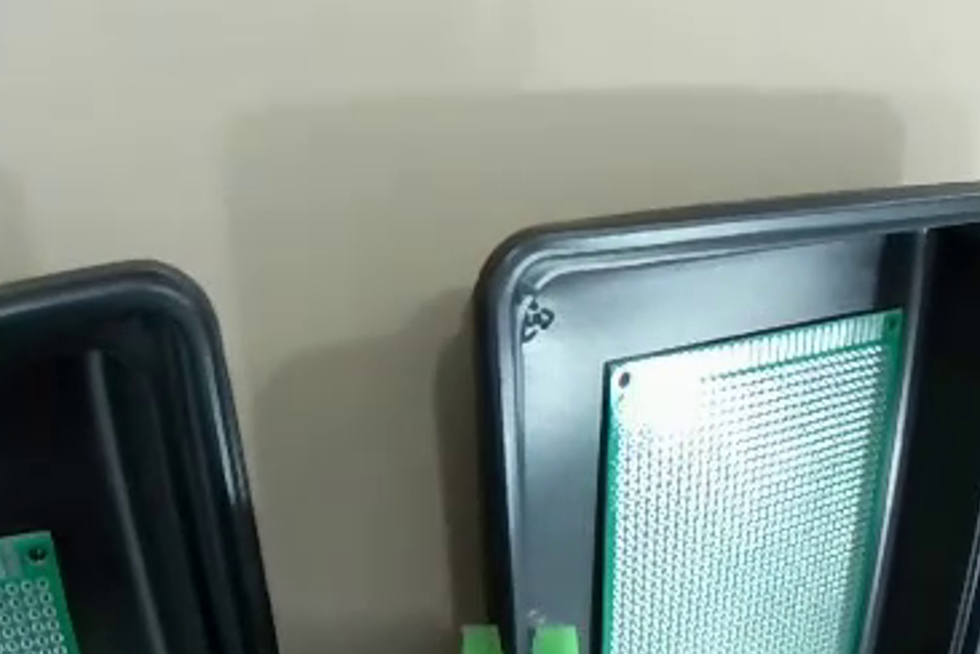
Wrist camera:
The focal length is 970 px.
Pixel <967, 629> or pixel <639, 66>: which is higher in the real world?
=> pixel <967, 629>
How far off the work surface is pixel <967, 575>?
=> 3.0 cm
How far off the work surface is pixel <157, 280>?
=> 3.0 cm
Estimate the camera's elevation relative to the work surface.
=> 14.0 cm
